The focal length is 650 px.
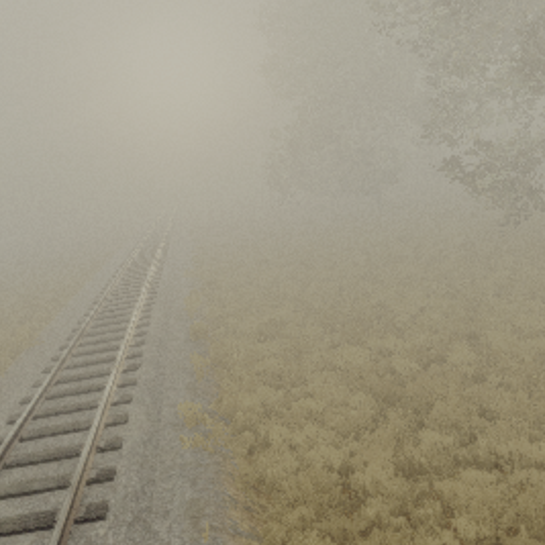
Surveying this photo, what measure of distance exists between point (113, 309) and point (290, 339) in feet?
28.3

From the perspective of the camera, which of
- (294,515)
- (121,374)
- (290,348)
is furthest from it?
(290,348)

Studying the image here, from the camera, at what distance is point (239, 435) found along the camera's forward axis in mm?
11899

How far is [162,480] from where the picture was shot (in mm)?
10080

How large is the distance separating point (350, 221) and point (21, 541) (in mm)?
31412

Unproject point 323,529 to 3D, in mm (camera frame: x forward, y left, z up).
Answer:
(8649, -491, -2953)

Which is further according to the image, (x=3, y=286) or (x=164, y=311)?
(x=3, y=286)

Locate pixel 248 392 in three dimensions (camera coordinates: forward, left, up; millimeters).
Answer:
(13746, 619, -2289)

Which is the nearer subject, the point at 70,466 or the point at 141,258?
the point at 70,466

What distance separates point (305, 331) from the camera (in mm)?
17338

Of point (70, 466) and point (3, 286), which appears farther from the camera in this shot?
point (3, 286)

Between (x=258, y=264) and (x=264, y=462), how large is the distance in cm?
1987

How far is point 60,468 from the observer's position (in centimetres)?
1052

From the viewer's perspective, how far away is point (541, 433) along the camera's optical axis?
420 inches

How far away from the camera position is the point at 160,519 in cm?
902

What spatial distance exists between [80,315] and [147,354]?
23.9 ft

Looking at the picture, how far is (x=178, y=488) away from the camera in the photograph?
9783mm

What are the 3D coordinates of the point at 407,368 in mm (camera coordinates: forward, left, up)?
(13651, -2421, -1694)

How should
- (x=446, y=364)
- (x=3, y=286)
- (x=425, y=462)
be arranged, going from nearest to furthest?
(x=425, y=462), (x=446, y=364), (x=3, y=286)

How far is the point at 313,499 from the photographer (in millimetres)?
9221

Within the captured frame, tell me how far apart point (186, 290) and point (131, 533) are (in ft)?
55.1
